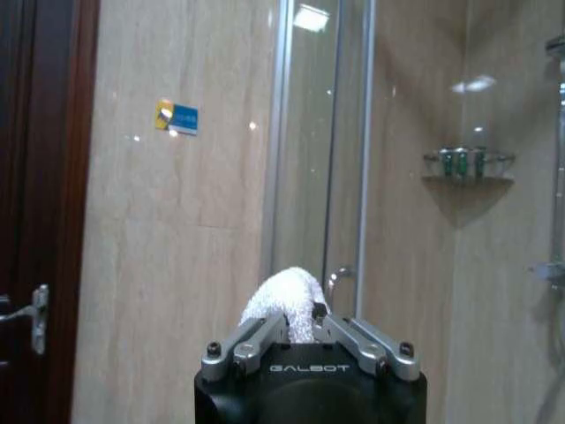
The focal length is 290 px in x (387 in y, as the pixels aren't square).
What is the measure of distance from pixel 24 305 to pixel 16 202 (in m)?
0.220

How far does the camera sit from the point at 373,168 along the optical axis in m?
1.099

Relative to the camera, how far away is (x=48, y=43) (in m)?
0.844

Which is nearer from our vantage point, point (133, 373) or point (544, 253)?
point (133, 373)

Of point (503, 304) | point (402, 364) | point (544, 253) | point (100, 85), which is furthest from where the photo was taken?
point (503, 304)

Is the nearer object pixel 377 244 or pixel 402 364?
pixel 402 364

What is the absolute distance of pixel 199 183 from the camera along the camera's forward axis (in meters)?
0.886

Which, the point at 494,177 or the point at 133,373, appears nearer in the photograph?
the point at 133,373

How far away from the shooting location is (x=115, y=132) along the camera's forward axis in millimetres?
819

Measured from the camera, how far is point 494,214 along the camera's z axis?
3.540 ft

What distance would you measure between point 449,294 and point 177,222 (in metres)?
1.101

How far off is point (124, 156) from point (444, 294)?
124.7cm

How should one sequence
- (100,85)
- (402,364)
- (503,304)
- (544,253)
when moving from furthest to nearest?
(503,304), (544,253), (100,85), (402,364)

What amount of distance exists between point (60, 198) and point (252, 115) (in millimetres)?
566

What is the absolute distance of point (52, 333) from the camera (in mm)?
753

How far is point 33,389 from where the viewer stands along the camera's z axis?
2.725 ft

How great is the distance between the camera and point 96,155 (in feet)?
2.634

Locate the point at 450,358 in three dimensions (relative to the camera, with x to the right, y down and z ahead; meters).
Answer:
(0.693, 0.446, 1.178)

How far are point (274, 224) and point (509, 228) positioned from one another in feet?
2.791

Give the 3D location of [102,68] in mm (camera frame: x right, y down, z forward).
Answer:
(-508, -308, 812)

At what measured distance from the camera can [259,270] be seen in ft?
3.063

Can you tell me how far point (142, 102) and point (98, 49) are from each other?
14.8cm

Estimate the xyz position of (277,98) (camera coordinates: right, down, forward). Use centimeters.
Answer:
(-1.8, -28.5, 94.5)
